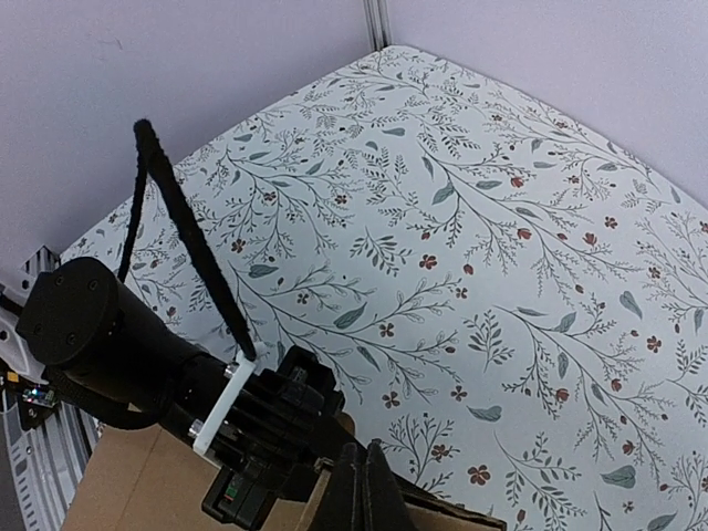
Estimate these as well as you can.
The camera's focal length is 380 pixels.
[INFO] pixel (52,224) rearward offset from pixel (47,328): 352 millimeters
[INFO] pixel (645,153) → pixel (47,328) length: 605 millimeters
[INFO] lens-to-pixel (645,153) distance: 380 millimeters
[INFO] closest between pixel (663,160) and pixel (476,507): Pixel (476,507)
[INFO] pixel (530,83) depth estimate: 476 millimeters
